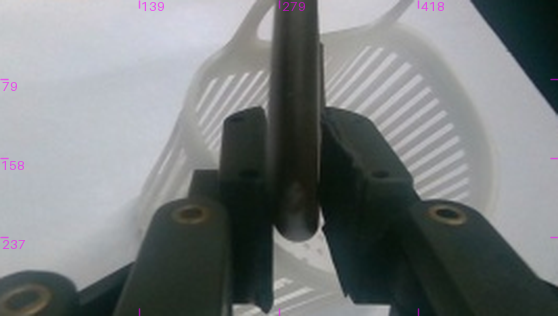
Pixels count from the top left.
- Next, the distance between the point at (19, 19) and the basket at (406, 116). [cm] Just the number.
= 19.7
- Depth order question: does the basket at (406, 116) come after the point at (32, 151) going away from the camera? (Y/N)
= Y
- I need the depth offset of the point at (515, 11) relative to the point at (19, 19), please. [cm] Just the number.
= 33.8
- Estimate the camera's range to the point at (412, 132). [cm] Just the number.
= 22.7
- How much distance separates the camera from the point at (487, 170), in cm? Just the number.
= 18.8
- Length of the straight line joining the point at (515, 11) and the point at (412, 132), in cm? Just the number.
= 43.1
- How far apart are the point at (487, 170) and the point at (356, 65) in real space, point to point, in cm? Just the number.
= 7.5
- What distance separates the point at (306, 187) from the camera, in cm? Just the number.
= 9.0
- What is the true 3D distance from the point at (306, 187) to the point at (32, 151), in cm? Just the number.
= 15.4
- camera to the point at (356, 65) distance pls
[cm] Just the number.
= 21.9
